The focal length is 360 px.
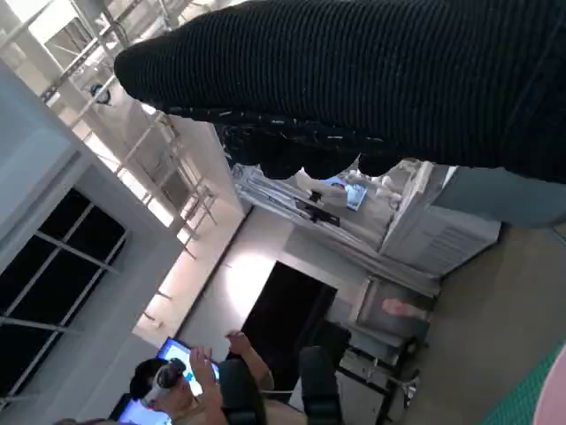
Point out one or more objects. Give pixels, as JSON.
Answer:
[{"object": "seated person", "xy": [181, 401]}]

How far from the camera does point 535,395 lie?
1.355 feet
